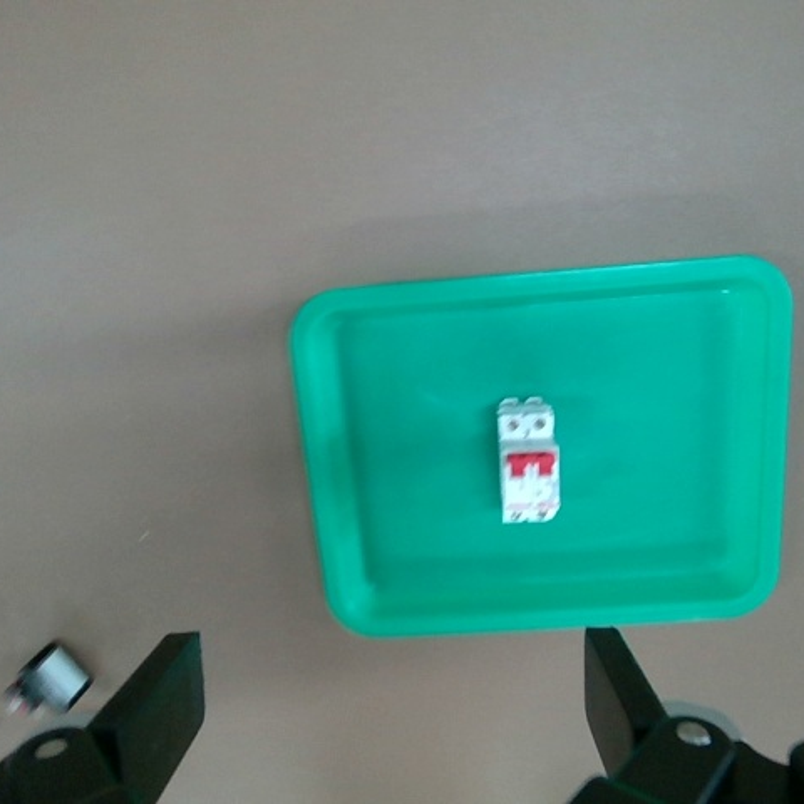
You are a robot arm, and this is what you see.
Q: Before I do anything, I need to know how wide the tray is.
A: Roughly 33.6 centimeters.
